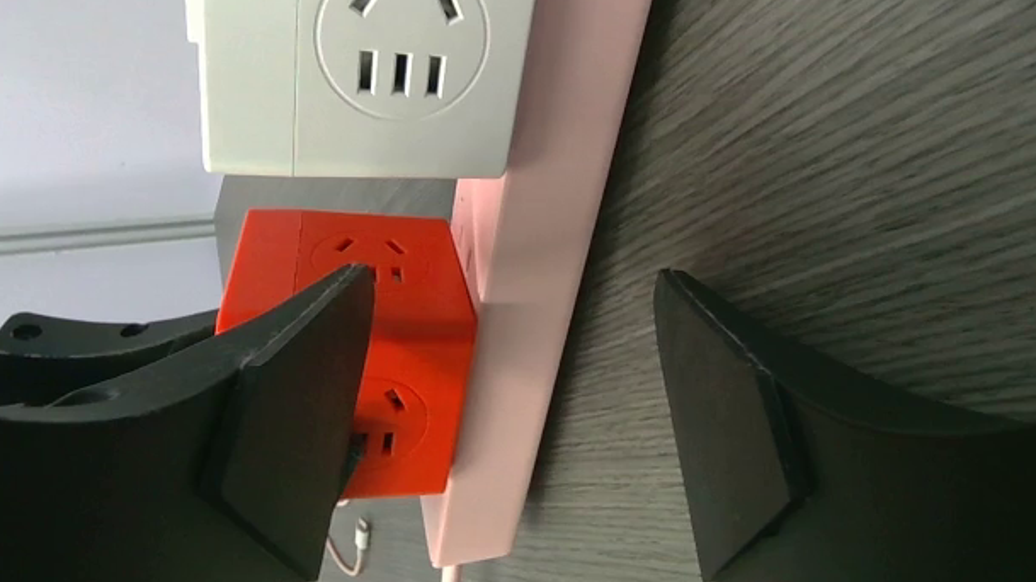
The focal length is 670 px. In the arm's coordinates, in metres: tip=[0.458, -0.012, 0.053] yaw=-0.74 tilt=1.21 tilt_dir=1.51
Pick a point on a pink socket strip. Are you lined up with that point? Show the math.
Pink socket strip: at (523, 227)
Going straight down, the gripper lands at: (537, 279)
Offset right in the image: about 0.001 m
Offset up in the image: about 0.012 m
Image right, in the arm's axes = (cos(yaw), sin(yaw)) = (cos(-0.74), sin(-0.74)) = (0.738, -0.674)
Image up, in the arm's axes = (-sin(yaw), cos(yaw)) = (0.674, 0.738)
Move = offset right * image right + offset up * image up = 0.001 * (0.738, -0.674) + 0.012 * (0.674, 0.738) = (0.009, 0.008) m
New position = tip + move = (0.458, -0.012) + (0.009, 0.008) = (0.467, -0.004) m
Length of the move = sqrt(0.009^2 + 0.008^2) = 0.012 m
Lined up (within 0.02 m)? 0.012 < 0.02, so yes
